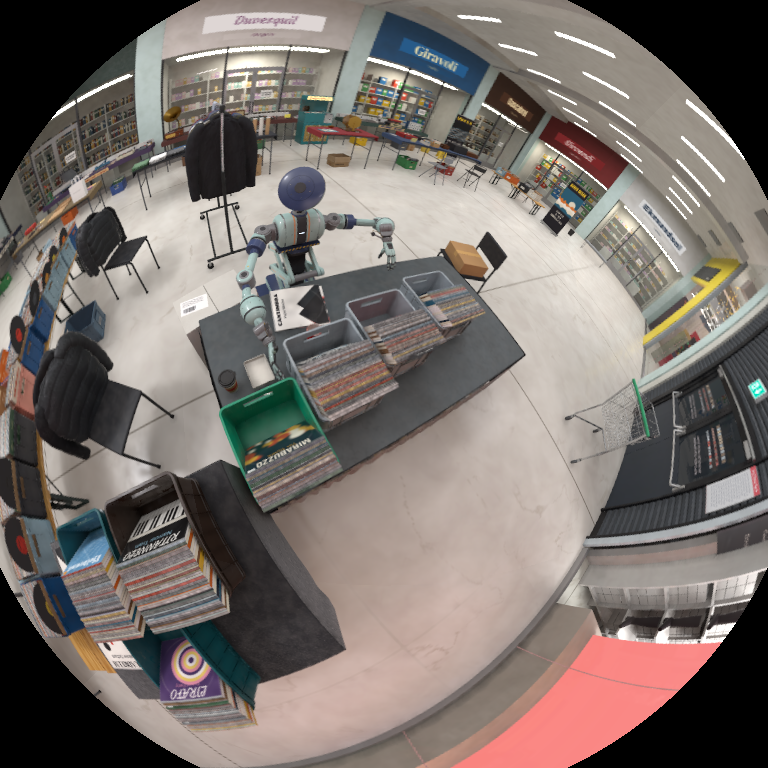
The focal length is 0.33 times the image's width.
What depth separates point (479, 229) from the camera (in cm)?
388.6

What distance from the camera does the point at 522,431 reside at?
7.129 feet

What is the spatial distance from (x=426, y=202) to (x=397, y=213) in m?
1.05

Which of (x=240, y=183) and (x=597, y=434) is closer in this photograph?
(x=240, y=183)

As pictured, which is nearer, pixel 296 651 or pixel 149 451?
pixel 296 651

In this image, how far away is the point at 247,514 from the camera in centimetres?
74.5

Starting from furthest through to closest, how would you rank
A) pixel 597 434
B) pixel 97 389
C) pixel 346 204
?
pixel 346 204 > pixel 597 434 > pixel 97 389

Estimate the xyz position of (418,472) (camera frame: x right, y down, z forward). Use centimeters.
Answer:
(24.7, 63.4, 175.5)

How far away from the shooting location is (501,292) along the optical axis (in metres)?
3.07

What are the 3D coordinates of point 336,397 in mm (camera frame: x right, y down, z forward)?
(-179, 51, 957)

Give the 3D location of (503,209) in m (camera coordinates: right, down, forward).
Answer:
(3.170, -4.629, 5.191)

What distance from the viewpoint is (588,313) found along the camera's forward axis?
157.23 inches

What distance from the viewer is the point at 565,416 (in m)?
2.45

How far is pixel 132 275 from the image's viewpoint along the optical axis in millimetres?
1700

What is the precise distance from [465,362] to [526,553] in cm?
177.4

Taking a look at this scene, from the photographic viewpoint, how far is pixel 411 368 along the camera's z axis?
1.42 metres

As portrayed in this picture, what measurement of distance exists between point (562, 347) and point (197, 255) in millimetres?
4764

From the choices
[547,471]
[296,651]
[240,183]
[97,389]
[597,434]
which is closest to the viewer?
[296,651]

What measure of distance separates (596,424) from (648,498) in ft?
4.26

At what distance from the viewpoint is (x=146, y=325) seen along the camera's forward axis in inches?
62.05

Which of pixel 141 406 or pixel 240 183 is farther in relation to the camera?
pixel 240 183

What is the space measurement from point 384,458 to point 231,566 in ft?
4.14

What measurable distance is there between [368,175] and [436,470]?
5192mm
